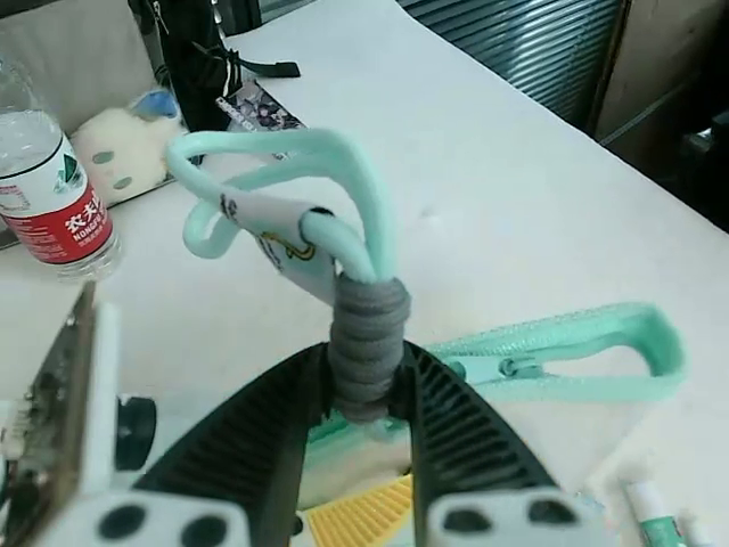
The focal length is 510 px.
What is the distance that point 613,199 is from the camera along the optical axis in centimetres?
48.1

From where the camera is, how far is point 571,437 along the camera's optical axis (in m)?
0.357

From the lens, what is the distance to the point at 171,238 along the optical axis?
0.433 m

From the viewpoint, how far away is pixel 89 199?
0.383 meters

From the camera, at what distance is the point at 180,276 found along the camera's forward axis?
0.412m

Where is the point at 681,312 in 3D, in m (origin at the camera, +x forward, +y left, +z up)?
(0.417, -0.249, -0.032)

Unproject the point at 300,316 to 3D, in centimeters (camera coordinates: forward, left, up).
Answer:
(39.8, 5.8, -3.3)

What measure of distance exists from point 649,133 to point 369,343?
1.501m

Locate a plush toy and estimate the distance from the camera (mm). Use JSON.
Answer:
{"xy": [115, 141], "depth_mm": 432}

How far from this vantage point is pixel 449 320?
1.319 feet

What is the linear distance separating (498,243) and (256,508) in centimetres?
39.4

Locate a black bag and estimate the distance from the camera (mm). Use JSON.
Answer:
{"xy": [199, 58], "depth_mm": 454}

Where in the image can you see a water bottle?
[46,194]

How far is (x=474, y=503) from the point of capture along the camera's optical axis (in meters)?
0.080

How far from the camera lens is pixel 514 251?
0.444m

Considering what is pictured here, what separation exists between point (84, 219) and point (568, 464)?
1.267 feet

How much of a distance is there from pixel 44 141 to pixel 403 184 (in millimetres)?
284

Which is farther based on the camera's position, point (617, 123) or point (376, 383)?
point (617, 123)

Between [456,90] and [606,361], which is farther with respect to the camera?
[456,90]

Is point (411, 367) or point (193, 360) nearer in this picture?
point (411, 367)
